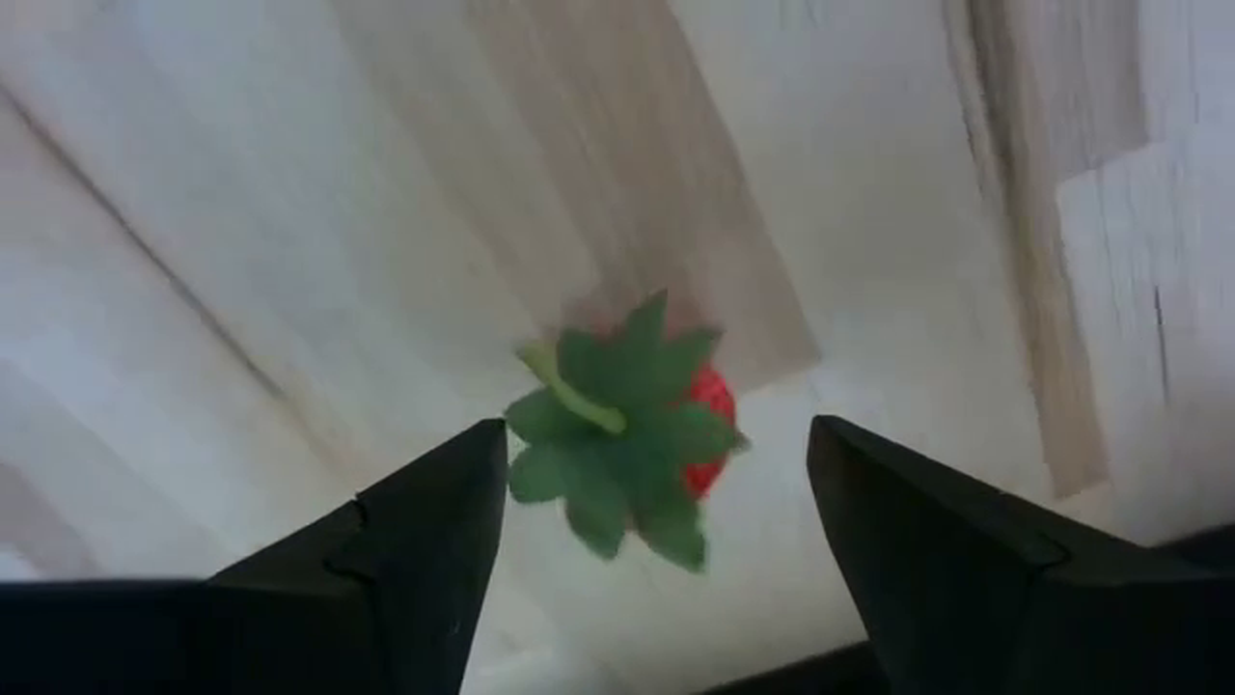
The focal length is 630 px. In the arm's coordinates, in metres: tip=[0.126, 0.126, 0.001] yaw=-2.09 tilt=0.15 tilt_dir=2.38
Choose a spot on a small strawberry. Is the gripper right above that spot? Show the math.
Small strawberry: at (624, 425)
Going straight down, the gripper lands at: (670, 414)
Gap right in the picture ≈ -0.008 m
Gap up in the picture ≈ -0.002 m
Picture right, in the arm's axes = (cos(yaw), sin(yaw)) = (cos(-2.09), sin(-2.09)) = (-0.496, -0.868)
Picture up, in the arm's axes = (-sin(yaw), cos(yaw)) = (0.868, -0.496)
Move = gap right × picture right + gap up × picture up = -0.008 × (-0.496, -0.868) + (-0.002) × (0.868, -0.496) = (0.002, 0.008) m
Target = tip + move = (0.126, 0.126) + (0.002, 0.008) = (0.128, 0.134) m
Distance to move = √(0.002² + 0.008²) = 0.008 m
Lined up (within 0.02 m)? 0.008 < 0.02, so yes
